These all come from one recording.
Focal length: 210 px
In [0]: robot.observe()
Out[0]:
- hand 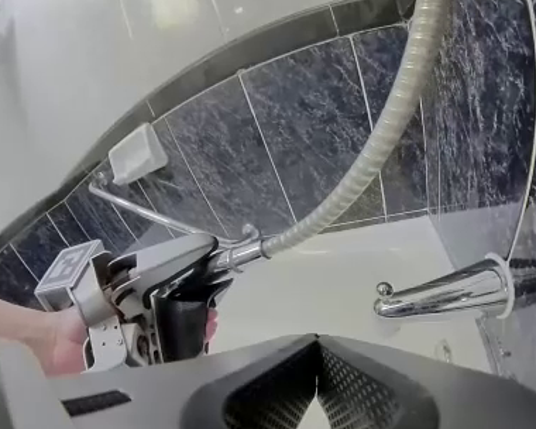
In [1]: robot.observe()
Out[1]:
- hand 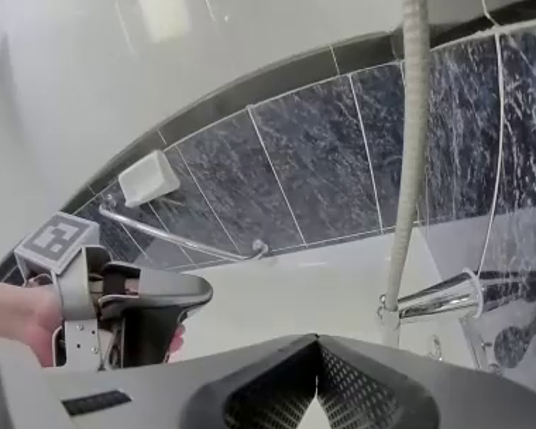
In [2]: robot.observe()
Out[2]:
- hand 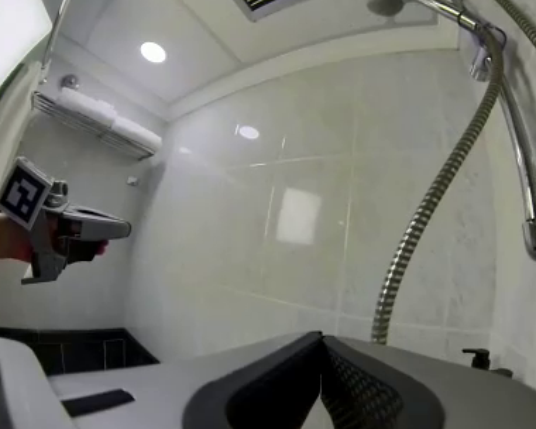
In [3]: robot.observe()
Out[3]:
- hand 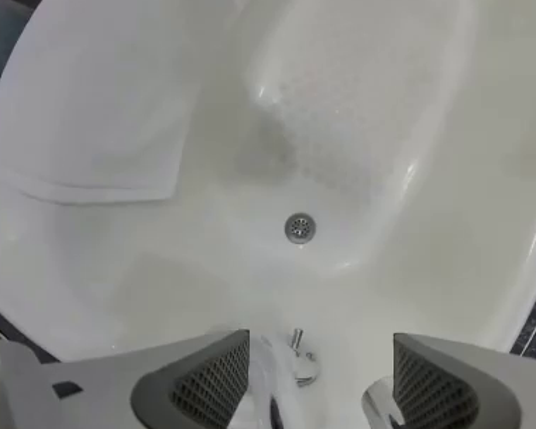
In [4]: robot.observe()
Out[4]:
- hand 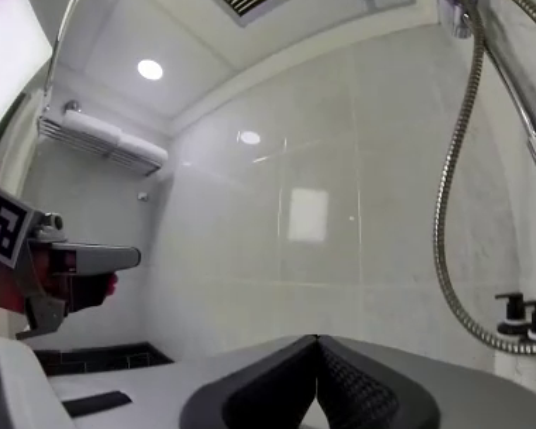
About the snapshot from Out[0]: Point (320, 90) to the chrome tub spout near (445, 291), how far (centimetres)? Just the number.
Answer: 39.6
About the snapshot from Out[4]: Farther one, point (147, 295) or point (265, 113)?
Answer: point (147, 295)
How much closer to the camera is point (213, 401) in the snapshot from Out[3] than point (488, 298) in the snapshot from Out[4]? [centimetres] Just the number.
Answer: 16.5
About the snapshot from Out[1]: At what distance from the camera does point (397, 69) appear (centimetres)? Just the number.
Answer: 33.0
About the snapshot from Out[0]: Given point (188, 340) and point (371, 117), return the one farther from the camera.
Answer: point (371, 117)
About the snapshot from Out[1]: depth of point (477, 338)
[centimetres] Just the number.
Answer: 18.6
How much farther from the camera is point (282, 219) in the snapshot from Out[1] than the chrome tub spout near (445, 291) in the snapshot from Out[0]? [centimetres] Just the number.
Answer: 43.3
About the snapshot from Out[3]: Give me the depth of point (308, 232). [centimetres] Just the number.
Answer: 43.7
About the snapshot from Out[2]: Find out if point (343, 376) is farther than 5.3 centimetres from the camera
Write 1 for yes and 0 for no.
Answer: 1
